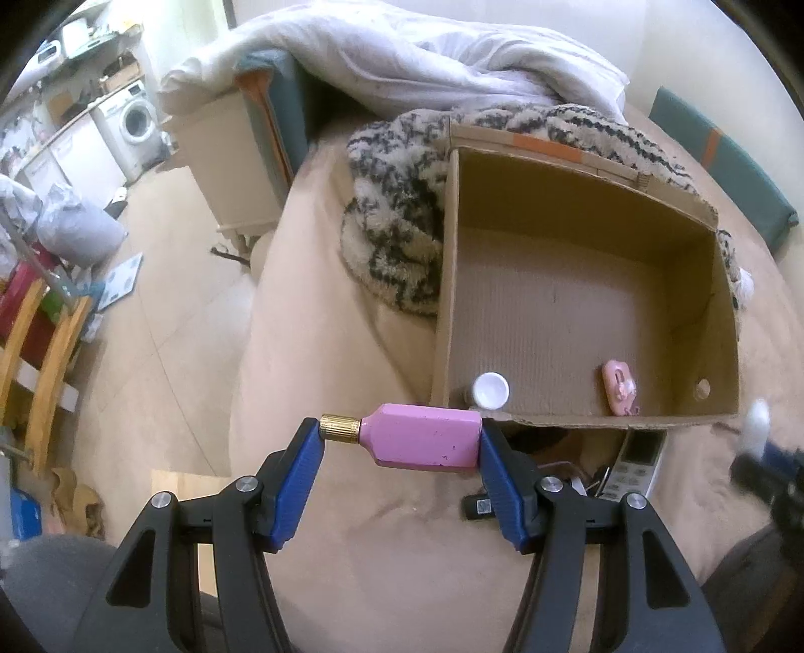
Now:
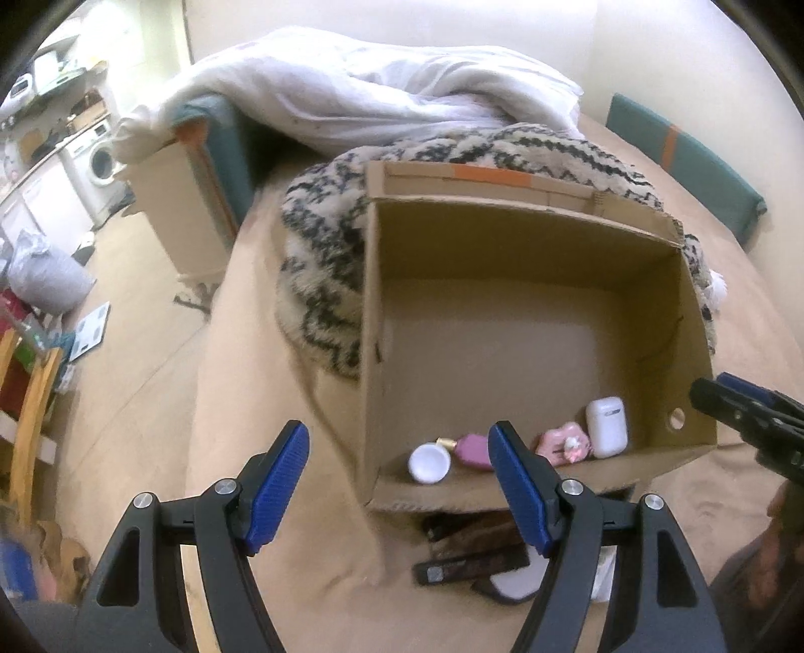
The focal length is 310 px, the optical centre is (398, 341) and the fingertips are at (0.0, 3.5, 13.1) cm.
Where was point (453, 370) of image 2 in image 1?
[511, 313]
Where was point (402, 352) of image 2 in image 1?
[465, 293]
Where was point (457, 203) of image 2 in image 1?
[529, 161]
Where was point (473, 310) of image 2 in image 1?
[530, 263]
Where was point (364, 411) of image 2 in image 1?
[444, 334]
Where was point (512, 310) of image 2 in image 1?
[564, 267]
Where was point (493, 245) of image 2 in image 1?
[554, 205]
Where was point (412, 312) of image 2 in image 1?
[476, 258]
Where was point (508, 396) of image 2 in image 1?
[559, 342]
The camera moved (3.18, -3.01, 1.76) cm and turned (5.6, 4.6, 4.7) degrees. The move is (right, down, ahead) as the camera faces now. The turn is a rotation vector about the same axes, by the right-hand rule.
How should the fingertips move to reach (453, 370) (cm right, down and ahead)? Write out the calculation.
Same point in image 1: (511, 313)
Lens distortion: small
Without the rotation = (511, 313) rotated by (-5.6, -4.6, -4.7) degrees = (482, 336)
Parallax in y = 336 - 370 = -34 px
Pixels from centre = 336 - 341 = -5 px
Depth = (focal length × move down - pixels from centre × move ahead) / parallax = (310 × (-3.01) - (-5) × 1.76) / (-34) = (-933.1 - (-8.8)) / (-34) = -924.3 / (-34) = 27.2 cm
Right of the camera = (x - centre x) × depth / focal length = (453 - 398) × 27.2 / 310 = 4.8 cm
Down from the camera = (y - centre y) × depth / focal length = (370 - 341) × 27.2 / 310 = 2.5 cm
From the fingertips = (right, down, depth) - fingertips = (4.8, 2.5, 27.2) - (0.0, 3.5, 13.1) = (4.8, -1.0, 14.1) cm
Between the fingers? no
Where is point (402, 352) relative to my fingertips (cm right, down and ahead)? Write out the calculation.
Same point in image 1: (465, 293)
Lens distortion: small
Without the rotation = (465, 293) rotated by (-5.6, -4.6, -4.7) degrees = (436, 320)
Parallax in x = 436 - 402 = 34 px
Pixels from centre = 436 - 398 = 38 px
Depth = (focal length × move right - pixels from centre × move ahead) / parallax = (310 × 3.18 - 38 × 1.76) / 34 = (985.8 - 66.88) / 34 = 918.92 / 34 = 27.0 cm
Right of the camera = (x - centre x) × depth / focal length = (402 - 398) × 27.0 / 310 = 0.3 cm
Down from the camera = (y - centre y) × depth / focal length = (352 - 341) × 27.0 / 310 = 1.0 cm
From the fingertips = (right, down, depth) - fingertips = (0.3, 1.0, 27.0) - (0.0, 3.5, 13.1) = (0.3, -2.5, 13.9) cm
Between the fingers? no
